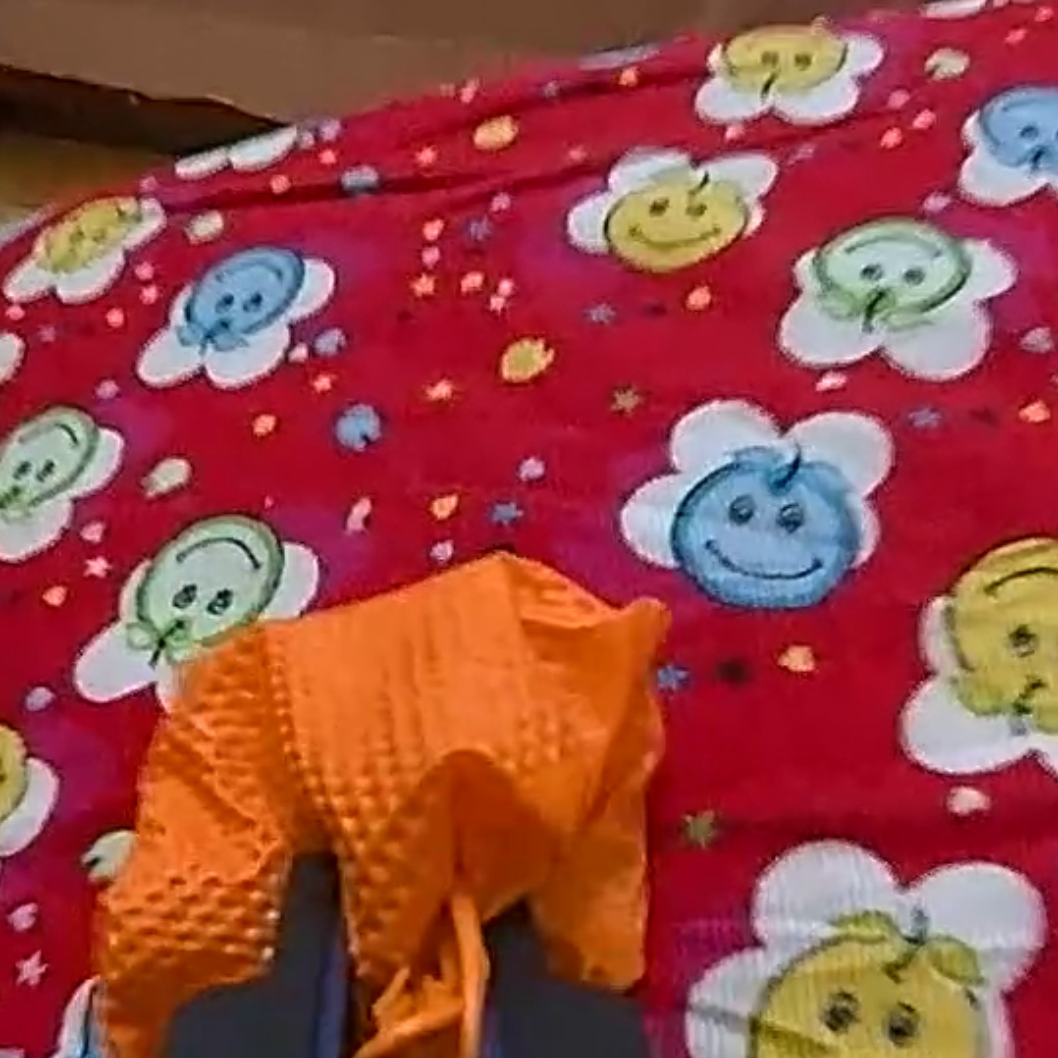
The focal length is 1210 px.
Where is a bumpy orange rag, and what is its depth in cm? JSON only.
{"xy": [411, 754], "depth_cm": 11.1}
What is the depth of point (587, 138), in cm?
23.4
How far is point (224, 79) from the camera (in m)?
1.189
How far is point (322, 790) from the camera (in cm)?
11.3
